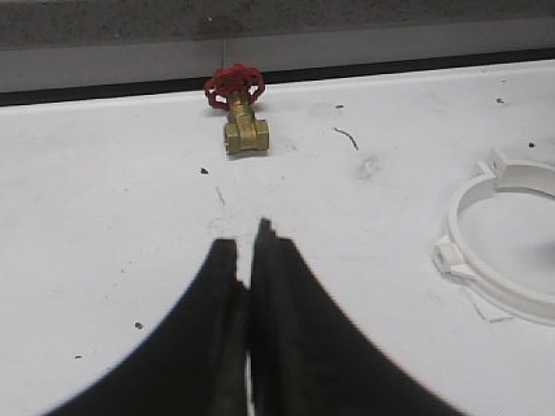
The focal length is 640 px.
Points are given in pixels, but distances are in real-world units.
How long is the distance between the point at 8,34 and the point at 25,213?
0.15 m

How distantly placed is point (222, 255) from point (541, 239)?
39.1 centimetres

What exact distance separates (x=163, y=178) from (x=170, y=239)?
63mm

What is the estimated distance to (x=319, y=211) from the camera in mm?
464

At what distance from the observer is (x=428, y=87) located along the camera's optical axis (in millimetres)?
590

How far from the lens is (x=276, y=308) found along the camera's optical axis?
0.10m

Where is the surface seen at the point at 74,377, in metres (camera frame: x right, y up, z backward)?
(-0.111, -0.092, -0.360)

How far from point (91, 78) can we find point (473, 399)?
0.39 meters

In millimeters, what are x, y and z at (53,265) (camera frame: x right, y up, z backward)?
(-144, -37, -415)

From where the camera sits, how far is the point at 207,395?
71 millimetres

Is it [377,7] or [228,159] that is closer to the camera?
[228,159]

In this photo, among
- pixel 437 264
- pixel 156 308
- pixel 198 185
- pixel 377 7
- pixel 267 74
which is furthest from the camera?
pixel 267 74

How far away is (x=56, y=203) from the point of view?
0.46 m

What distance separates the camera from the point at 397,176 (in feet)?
1.63

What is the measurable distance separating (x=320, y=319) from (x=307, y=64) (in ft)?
1.70

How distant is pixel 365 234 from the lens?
45.1 centimetres

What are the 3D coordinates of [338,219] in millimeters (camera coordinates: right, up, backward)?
(44, -8, -460)

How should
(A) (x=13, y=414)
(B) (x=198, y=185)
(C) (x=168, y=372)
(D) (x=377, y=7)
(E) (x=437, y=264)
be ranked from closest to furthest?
(C) (x=168, y=372)
(A) (x=13, y=414)
(E) (x=437, y=264)
(B) (x=198, y=185)
(D) (x=377, y=7)

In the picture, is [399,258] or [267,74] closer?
[399,258]

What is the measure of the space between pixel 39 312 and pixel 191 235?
0.11 metres

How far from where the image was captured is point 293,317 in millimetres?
92

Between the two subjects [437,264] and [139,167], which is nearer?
[437,264]

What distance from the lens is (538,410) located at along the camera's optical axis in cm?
36.2
